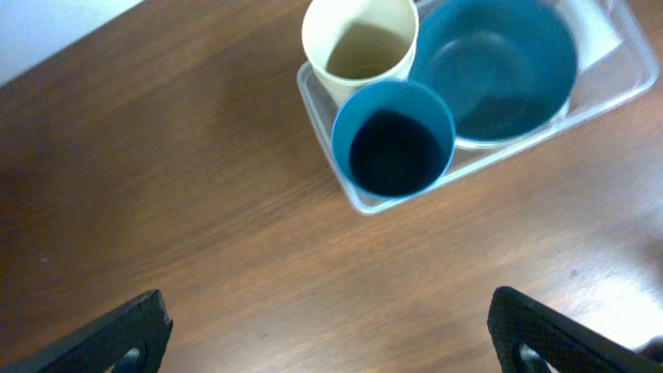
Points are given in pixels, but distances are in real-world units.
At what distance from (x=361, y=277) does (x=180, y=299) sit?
0.873ft

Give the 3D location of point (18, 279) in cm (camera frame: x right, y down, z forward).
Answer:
(-51.3, 15.0, 54.2)

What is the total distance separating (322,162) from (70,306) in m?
0.456

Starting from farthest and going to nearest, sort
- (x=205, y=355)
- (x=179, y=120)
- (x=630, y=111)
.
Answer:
1. (x=179, y=120)
2. (x=205, y=355)
3. (x=630, y=111)

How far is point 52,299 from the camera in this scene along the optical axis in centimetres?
52.7

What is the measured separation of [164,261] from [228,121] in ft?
0.751

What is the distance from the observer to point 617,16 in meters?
0.402

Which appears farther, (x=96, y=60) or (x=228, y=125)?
(x=96, y=60)

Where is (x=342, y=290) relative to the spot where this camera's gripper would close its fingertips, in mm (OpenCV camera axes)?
(13, 104, 352)

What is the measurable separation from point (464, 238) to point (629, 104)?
0.840 feet

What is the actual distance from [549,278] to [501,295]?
39.0 cm

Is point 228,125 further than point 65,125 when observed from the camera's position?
No

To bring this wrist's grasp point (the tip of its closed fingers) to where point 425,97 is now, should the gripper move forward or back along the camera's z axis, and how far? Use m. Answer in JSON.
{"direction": "forward", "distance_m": 0.166}

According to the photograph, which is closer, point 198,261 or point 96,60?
point 198,261

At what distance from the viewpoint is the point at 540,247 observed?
0.409 meters

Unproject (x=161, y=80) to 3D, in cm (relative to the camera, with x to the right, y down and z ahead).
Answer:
(-27.1, -16.9, 52.8)

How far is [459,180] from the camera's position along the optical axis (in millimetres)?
433

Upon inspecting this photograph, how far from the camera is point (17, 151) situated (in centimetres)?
56.7

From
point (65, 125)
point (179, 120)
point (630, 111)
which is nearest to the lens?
point (630, 111)

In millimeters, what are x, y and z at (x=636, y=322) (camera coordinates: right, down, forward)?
(350, 156, 384)

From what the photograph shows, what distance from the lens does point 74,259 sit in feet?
1.729

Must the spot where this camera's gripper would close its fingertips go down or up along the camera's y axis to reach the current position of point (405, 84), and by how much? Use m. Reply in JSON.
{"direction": "up", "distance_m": 0.111}

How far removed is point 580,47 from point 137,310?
0.475 meters

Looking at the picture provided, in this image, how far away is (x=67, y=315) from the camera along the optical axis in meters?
0.519

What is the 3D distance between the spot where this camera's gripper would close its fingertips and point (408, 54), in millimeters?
212

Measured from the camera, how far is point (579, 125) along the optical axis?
1.354ft

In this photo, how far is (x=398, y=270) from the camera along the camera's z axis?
43.7 centimetres
